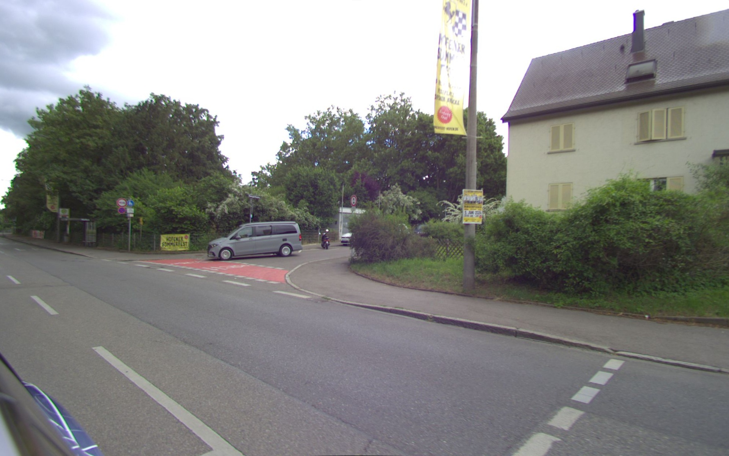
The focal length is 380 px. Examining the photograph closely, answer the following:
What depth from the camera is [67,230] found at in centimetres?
4429

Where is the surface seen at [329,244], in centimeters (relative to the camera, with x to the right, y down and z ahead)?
(-202, 121, 2617)

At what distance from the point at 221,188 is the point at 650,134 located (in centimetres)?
2399

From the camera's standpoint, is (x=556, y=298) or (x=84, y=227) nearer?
(x=556, y=298)

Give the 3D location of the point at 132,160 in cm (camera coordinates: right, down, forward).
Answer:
(-2001, -571, 3346)

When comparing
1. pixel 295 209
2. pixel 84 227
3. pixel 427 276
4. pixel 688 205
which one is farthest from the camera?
pixel 84 227

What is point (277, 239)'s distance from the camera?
21.1m

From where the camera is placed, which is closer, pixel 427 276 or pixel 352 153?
pixel 427 276

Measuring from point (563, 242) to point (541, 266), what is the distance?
1.84 m

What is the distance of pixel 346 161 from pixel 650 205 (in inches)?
2293

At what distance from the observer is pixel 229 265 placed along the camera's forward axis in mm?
19045

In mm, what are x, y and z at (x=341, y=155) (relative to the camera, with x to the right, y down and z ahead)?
(-2684, -10722, 59051)

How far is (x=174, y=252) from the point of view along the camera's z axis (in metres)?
24.3

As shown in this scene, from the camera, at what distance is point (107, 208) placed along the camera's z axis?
2922cm

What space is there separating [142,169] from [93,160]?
5162 mm

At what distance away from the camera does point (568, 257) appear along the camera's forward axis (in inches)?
323

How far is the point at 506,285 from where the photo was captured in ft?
31.9

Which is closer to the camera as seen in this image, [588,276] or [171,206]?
[588,276]

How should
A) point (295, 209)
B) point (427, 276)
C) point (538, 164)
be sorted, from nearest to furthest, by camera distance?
point (427, 276) < point (538, 164) < point (295, 209)

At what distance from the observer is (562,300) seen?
324 inches

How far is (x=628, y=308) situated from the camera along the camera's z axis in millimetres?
7240

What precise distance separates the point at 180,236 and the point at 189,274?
35.9ft

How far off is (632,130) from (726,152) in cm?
386
